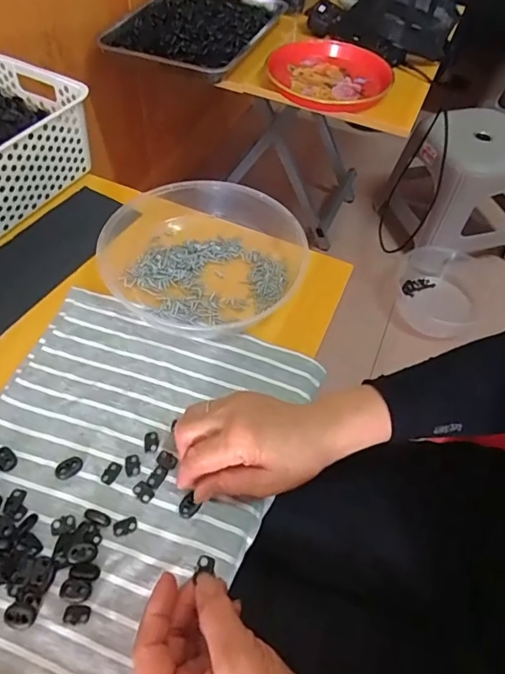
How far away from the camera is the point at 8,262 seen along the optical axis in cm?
75.2

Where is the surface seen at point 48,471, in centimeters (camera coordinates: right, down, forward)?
(-17.3, 11.3, 42.8)

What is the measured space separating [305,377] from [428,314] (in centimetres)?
82.8

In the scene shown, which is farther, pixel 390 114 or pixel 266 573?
pixel 390 114

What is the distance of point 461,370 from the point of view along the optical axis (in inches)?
16.92

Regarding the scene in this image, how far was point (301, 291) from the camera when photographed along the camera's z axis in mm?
547

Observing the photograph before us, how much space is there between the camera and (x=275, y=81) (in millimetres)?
789

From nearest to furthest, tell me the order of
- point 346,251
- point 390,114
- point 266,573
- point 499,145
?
1. point 266,573
2. point 390,114
3. point 499,145
4. point 346,251

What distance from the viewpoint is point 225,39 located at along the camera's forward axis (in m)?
0.857

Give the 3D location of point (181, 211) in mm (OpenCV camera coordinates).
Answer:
(-94, -167, 627)

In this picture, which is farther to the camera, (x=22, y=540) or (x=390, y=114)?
(x=390, y=114)

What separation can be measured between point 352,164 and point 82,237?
912 millimetres

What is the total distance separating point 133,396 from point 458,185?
968 millimetres

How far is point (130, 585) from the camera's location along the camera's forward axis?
385mm

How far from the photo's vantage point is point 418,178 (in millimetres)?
1367

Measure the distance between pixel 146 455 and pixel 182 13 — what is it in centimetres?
83.7

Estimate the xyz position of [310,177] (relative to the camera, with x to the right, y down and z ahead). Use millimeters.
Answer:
(183, -501, 1471)

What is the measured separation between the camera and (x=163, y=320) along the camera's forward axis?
20.46 inches

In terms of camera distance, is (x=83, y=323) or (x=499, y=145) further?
(x=499, y=145)

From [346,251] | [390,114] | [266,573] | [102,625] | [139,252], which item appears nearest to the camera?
[102,625]

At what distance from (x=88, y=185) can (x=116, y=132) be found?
1.694 feet

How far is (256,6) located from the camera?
983 millimetres

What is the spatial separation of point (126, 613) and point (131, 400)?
0.169 meters
